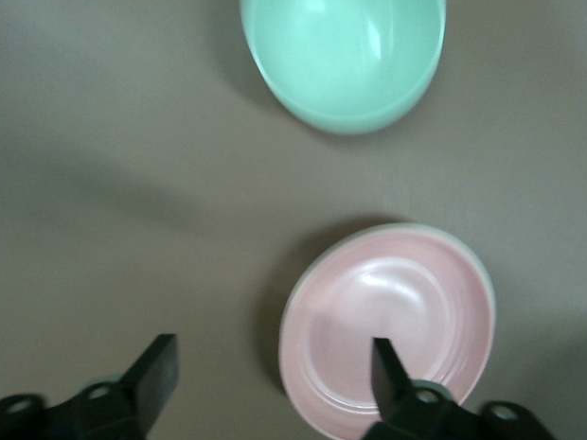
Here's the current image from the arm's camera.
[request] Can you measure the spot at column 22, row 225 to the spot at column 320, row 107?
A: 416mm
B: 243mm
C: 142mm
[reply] B
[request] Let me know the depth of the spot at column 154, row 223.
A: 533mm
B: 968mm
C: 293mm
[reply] C
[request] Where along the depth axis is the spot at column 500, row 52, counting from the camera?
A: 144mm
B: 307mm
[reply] B
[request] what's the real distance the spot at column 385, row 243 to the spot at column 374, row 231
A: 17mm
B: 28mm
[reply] A
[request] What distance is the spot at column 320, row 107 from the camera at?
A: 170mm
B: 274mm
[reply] B
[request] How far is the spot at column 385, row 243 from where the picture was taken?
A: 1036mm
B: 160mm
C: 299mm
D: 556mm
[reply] C
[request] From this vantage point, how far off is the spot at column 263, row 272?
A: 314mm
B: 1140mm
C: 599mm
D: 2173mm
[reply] A
